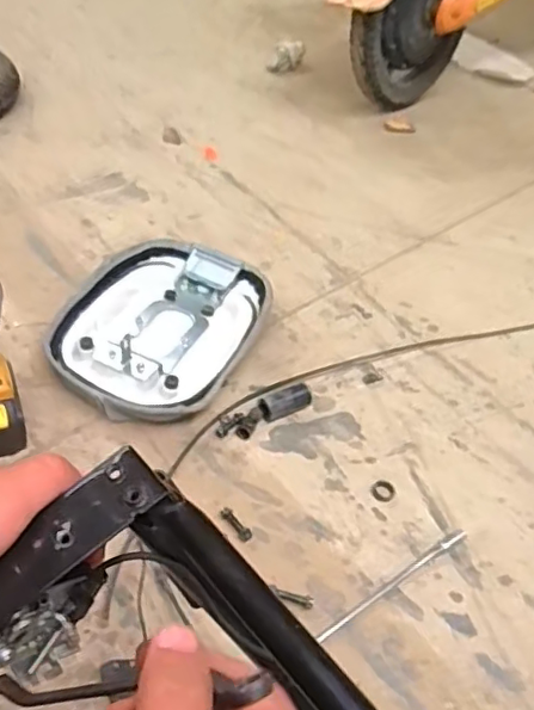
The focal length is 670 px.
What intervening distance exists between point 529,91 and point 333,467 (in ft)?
4.449

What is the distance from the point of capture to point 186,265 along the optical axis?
1.140m

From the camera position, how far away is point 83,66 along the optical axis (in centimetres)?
164.6

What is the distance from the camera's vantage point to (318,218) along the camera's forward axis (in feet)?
4.502

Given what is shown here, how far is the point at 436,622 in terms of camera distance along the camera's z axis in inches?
30.68

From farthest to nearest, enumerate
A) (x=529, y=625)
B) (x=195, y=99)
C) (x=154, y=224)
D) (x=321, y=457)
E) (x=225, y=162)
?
(x=195, y=99)
(x=225, y=162)
(x=154, y=224)
(x=321, y=457)
(x=529, y=625)

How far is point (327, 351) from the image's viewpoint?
3.594 feet

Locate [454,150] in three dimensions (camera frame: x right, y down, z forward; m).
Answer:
(0.392, -0.429, 1.654)

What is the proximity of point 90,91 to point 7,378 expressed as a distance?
101.1cm

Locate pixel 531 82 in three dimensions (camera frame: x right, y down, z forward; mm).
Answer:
(632, -653, 1939)

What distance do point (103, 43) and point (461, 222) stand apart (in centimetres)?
96.5

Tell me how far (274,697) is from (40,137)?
143.0 centimetres

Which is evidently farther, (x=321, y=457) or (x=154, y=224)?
(x=154, y=224)

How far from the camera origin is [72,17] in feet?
5.878

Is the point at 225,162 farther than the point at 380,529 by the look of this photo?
Yes

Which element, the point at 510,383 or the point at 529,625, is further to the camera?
the point at 510,383

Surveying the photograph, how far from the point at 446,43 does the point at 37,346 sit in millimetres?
1285

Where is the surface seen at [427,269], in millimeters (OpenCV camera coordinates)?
(272, -140, 1298)

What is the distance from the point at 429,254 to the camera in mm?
1337

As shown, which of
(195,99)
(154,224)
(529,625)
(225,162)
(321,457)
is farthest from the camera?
(195,99)

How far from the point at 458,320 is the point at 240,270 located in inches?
14.71

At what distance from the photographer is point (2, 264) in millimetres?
1136

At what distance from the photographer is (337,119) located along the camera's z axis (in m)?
1.690
